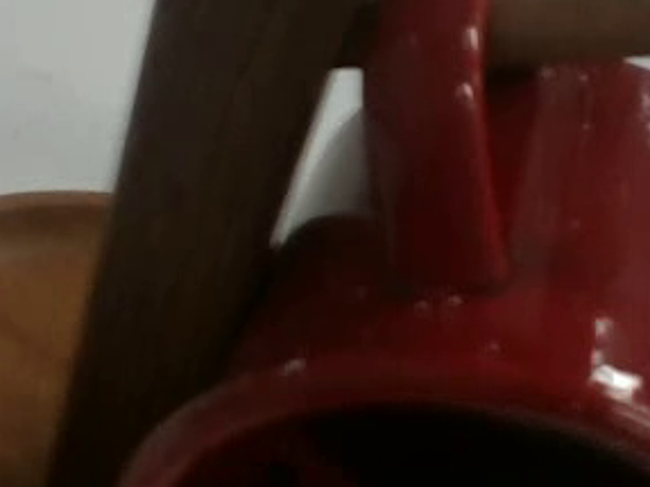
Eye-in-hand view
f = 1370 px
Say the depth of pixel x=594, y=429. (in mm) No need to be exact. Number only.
154

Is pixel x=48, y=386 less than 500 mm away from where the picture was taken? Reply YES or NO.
YES

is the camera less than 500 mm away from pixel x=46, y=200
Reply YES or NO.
YES

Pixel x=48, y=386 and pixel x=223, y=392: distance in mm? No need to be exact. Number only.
121

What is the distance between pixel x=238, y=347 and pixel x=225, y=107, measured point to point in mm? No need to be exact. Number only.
37

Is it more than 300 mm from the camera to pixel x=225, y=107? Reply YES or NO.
NO

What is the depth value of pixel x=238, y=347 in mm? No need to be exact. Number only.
185

